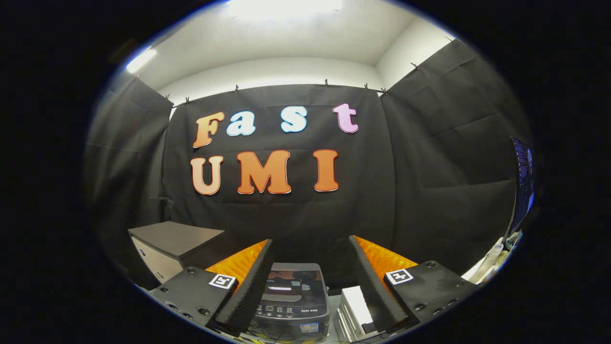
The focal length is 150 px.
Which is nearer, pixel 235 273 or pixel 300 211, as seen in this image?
pixel 235 273

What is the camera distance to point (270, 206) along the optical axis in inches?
39.02

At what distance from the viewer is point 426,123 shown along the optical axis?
29.93 inches

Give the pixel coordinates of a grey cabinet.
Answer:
(174, 246)

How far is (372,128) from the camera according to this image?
1.106 metres

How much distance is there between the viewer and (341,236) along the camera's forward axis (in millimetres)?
1029

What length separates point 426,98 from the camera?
708 millimetres

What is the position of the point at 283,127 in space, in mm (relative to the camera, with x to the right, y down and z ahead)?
(-191, -398, 1073)

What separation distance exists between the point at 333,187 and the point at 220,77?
192.9 cm

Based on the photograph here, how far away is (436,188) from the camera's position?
2.296 feet

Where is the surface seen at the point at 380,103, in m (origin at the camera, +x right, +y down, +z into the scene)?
(0.630, -0.729, 1.129)

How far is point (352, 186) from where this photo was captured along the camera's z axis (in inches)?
41.91

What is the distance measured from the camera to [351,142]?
1103 millimetres

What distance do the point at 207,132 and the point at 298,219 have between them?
41.71 inches

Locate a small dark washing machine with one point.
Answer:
[292, 298]

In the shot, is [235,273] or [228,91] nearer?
[235,273]

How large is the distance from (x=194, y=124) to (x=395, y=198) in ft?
6.000

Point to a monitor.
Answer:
[523,184]

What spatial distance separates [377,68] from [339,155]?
6.047 feet
